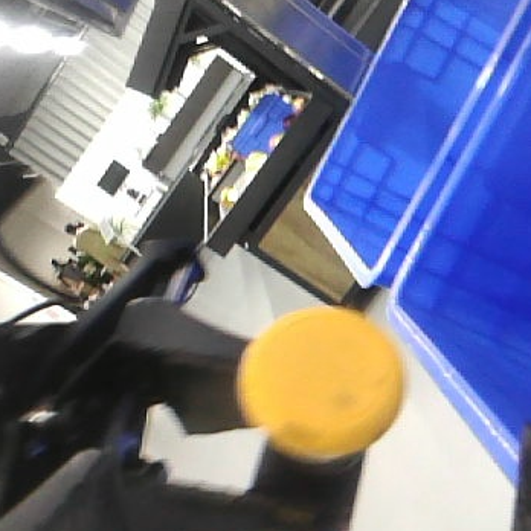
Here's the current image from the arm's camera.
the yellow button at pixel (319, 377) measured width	36 mm
